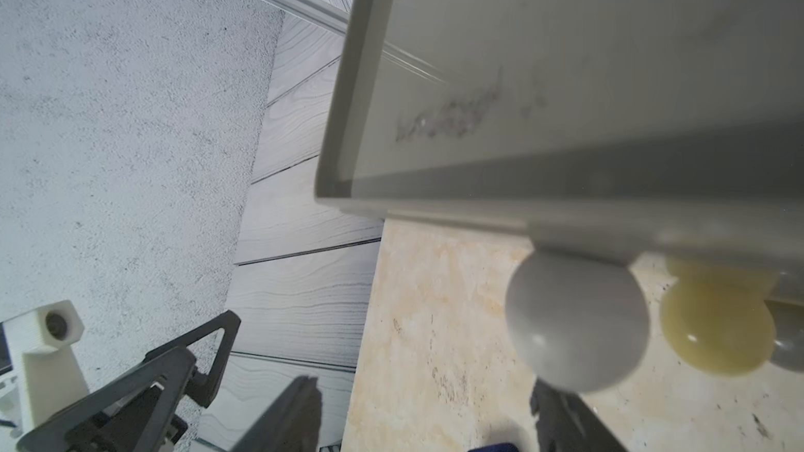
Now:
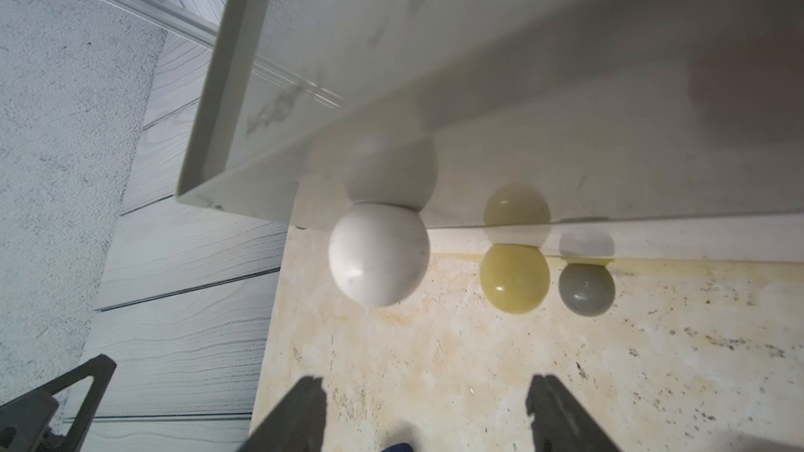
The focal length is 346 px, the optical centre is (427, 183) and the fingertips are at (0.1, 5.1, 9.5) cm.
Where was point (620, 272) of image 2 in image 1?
out of view
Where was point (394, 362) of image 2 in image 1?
[499, 356]
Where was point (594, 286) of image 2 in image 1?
out of view
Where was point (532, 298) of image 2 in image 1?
[744, 363]
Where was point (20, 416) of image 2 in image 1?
[169, 361]
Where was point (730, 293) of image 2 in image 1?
out of view
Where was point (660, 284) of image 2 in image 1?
out of view
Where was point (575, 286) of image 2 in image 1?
[778, 331]
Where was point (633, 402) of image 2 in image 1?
out of view
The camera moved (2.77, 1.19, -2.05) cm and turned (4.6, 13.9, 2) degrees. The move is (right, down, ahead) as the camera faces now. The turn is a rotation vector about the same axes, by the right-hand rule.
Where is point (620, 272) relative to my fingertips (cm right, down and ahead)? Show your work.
Same point in image 1: out of view, so can't triangulate
Depth ≈ 20.9 cm
Right of the camera ≈ 11.7 cm
Down from the camera ≈ 5.0 cm
Offset = (right, down, depth) - fingertips = (11.7, 5.0, 20.9) - (0.1, 5.1, 9.5) = (11.6, -0.1, 11.4) cm
Between the fingers? no
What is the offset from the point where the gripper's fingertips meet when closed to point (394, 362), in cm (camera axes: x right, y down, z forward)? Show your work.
Same point in image 1: (499, 356)
Lens distortion: small
With the camera's turn undone = (499, 356) rotated by (-4.6, -13.9, -2) degrees = (422, 387)
Parallax in x = 422 - 394 = 28 px
Pixels from centre = 422 - 427 = -5 px
Depth = (focal length × move right - pixels from centre × move ahead) / parallax = (346 × 2.77 - (-5) × (-2.05)) / 28 = (958.42 - 10.25) / 28 = 948.17 / 28 = 33.9 cm
Right of the camera ≈ -3.3 cm
Down from the camera ≈ 16.3 cm
Offset = (right, down, depth) - fingertips = (-3.3, 16.3, 33.9) - (0.1, 5.1, 9.5) = (-3.4, 11.2, 24.4) cm
Between the fingers? no
